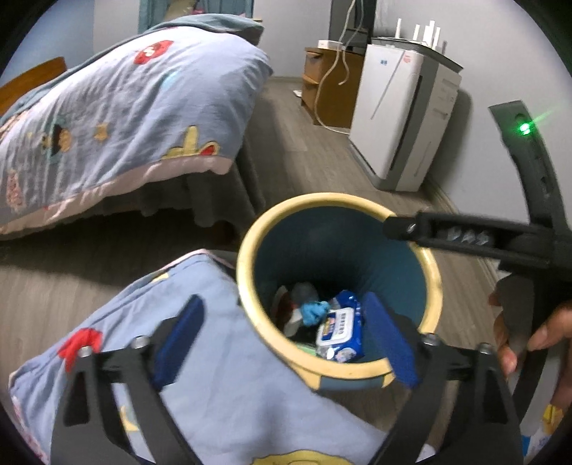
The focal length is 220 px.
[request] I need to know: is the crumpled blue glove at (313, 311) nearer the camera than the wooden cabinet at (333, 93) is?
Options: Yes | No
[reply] Yes
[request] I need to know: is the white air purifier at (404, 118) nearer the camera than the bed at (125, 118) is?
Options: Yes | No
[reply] No
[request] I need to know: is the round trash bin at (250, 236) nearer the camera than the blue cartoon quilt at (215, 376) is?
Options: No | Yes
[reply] No
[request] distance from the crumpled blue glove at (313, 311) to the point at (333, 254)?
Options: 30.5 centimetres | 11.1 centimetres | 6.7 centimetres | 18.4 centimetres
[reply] 11.1 centimetres
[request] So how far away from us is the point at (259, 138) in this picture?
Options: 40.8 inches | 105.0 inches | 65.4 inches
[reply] 40.8 inches
